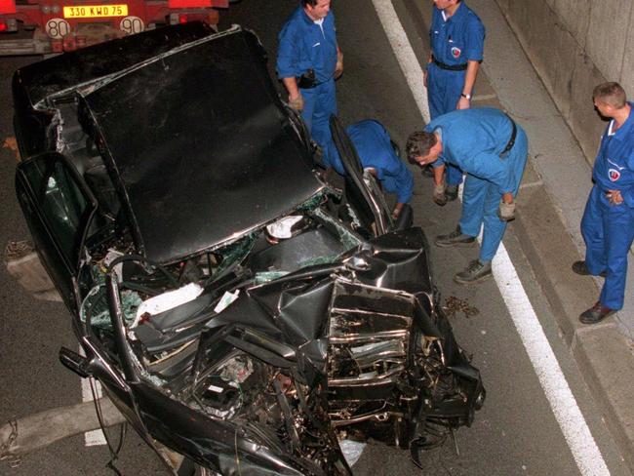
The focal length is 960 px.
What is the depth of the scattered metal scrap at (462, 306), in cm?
732.4
